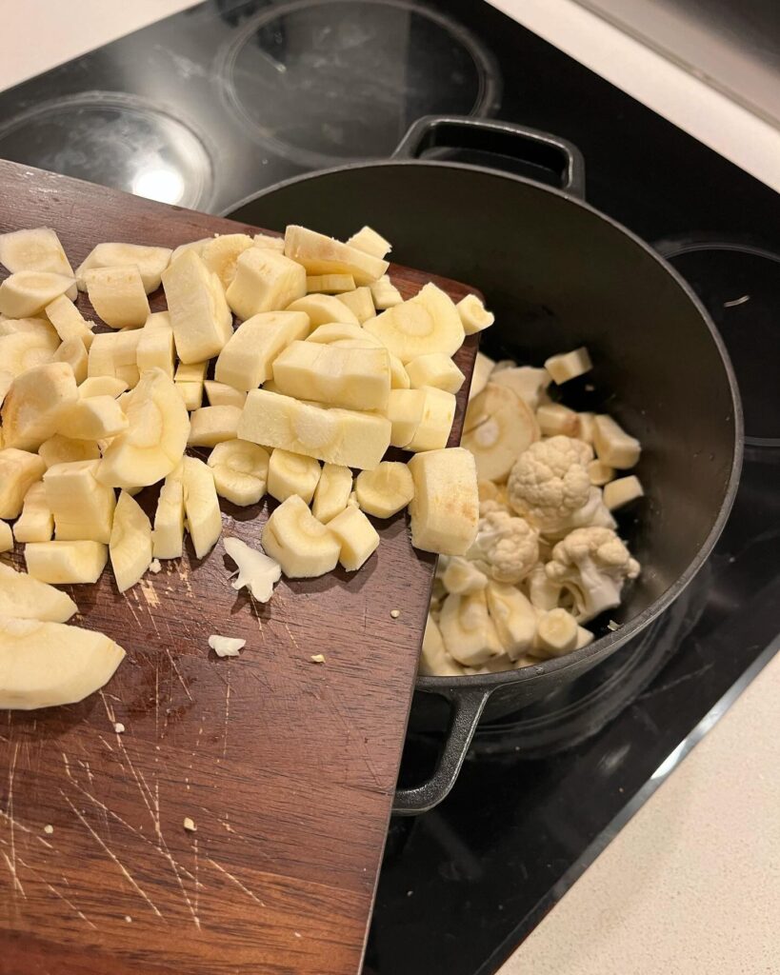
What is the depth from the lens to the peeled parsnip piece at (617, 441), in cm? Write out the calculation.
Edge pixels: (592, 421), (638, 461)
Real size parallel to the image plane ≈ 3.6 cm
Size in the image = sqrt((638 - 592)^2 + (461 - 421)^2) = 61 px
Focal length ≈ 880 px
Distance from the camera = focal length * real size / size in the image = 880 * 3.6 / 61 = 51.9 cm
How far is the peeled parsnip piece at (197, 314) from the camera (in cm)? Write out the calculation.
Edge pixels: (182, 250), (208, 361)
Real size parallel to the image plane ≈ 4.8 cm
Size in the image = sqrt((208 - 182)^2 + (361 - 250)^2) = 114 px
Distance from the camera = focal length * real size / size in the image = 880 * 4.8 / 114 = 37.1 cm
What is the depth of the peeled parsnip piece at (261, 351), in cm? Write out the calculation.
Edge pixels: (290, 310), (226, 385)
Real size parallel to the image plane ≈ 4.1 cm
Size in the image = sqrt((290 - 226)^2 + (385 - 310)^2) = 99 px
Distance from the camera = focal length * real size / size in the image = 880 * 4.1 / 99 = 36.4 cm
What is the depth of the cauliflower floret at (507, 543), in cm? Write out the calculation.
Edge pixels: (476, 537), (538, 561)
Real size parallel to the image plane ≈ 3.4 cm
Size in the image = sqrt((538 - 476)^2 + (561 - 537)^2) = 66 px
Distance from the camera = focal length * real size / size in the image = 880 * 3.4 / 66 = 45.3 cm
